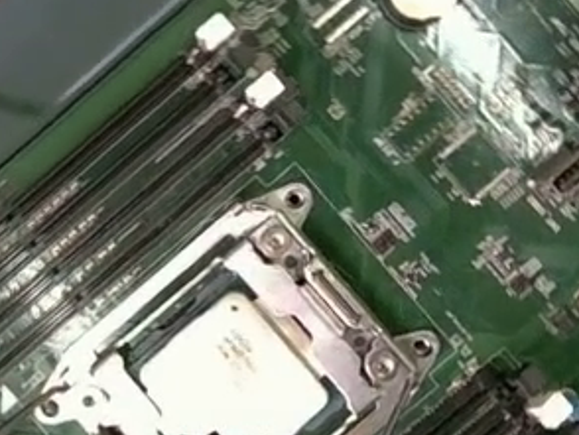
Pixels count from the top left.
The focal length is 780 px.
The green motherboard @ [495, 180] closer than 35 cm to the lens? Yes or no? Answer: Yes.
The spot at [428, 408] closer than 15 cm to the lens? Yes or no? Answer: No.
The spot at [438, 117] closer than 13 cm to the lens? Yes or no? Answer: No.
